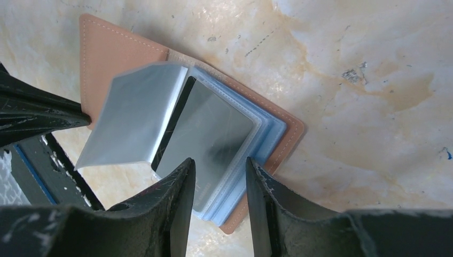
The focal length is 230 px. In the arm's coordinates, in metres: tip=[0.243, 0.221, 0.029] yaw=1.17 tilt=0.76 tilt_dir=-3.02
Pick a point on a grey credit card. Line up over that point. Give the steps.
Grey credit card: at (211, 131)
Spot straight below the gripper: (225, 158)
Offset right in the picture ≈ -0.010 m
Offset up in the picture ≈ 0.018 m
Picture right, in the arm's axes = (cos(yaw), sin(yaw)) = (cos(1.17), sin(1.17)) = (0.390, 0.921)
Picture up, in the arm's axes = (-sin(yaw), cos(yaw)) = (-0.921, 0.390)
Move = offset right * picture right + offset up * picture up = -0.010 * (0.390, 0.921) + 0.018 * (-0.921, 0.390) = (-0.020, -0.002) m
New position = tip + move = (0.243, 0.221) + (-0.020, -0.002) = (0.223, 0.219) m
Distance to move = sqrt((-0.020)^2 + (-0.002)^2) = 0.02010 m
Lined up to begin with (within 0.02 m)? 0.02010 >= 0.02, so no
